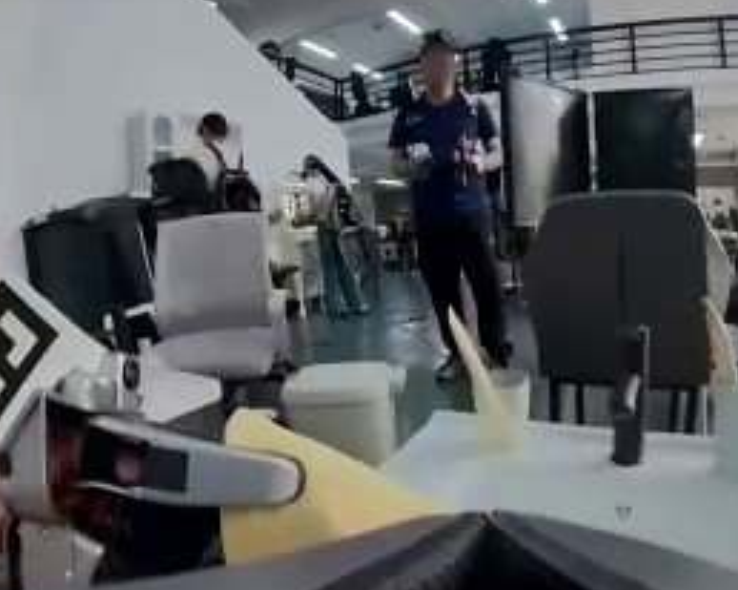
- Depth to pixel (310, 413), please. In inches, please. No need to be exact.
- I'd say 43in.
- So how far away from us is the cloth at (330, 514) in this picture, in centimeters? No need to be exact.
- Close to 22cm.
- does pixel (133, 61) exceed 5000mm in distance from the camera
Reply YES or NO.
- NO
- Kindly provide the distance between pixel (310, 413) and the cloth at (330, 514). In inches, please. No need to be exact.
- About 35in.
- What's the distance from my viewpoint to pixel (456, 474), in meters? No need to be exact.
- Maybe 0.51m.
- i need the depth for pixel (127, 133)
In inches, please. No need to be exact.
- Roughly 128in from the viewpoint.
